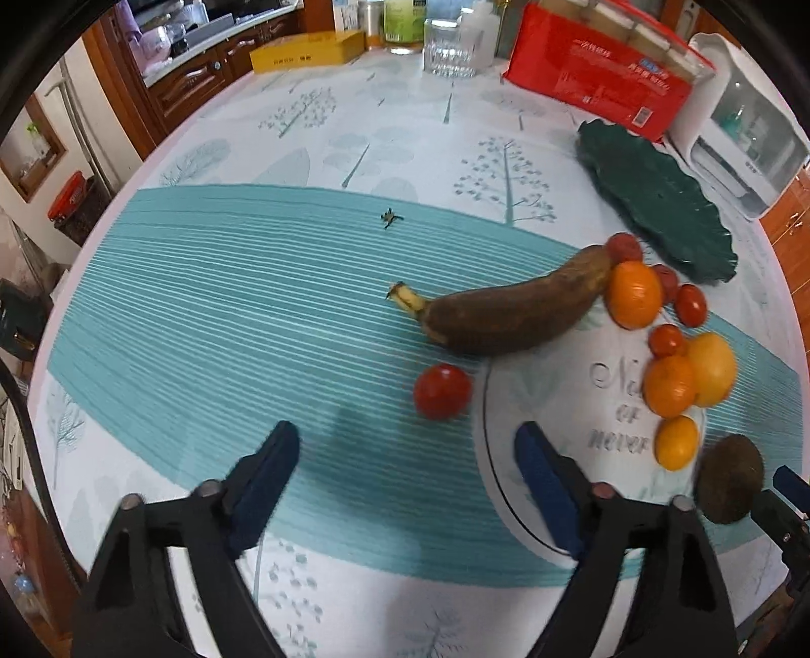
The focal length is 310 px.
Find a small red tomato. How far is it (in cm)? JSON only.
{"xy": [442, 391], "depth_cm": 14.0}
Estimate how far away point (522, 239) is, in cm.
20.0
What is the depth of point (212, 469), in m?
0.141
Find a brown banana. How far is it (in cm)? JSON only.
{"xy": [512, 314], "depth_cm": 14.5}
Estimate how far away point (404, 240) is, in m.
0.196
